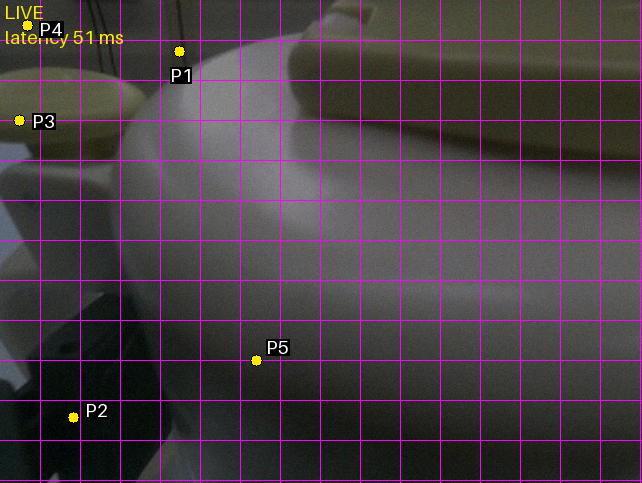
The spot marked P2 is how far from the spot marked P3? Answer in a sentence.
The spot marked P3 and the spot marked P2 are 4.9 cm apart.
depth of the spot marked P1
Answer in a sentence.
The camera sees the spot marked P1 at a depth of 132.1 cm.
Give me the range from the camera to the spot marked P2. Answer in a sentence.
The spot marked P2 has a depth from the camera of 6.6 cm.
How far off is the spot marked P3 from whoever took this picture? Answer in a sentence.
The scene depth at the spot marked P3 is 7.8 cm.
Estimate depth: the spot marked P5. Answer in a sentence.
From the viewpoint of this photo, the spot marked P5 is 5.1 cm away.
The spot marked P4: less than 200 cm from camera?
yes
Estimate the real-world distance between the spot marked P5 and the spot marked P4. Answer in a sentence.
The spot marked P5 and the spot marked P4 are 138.9 cm apart.
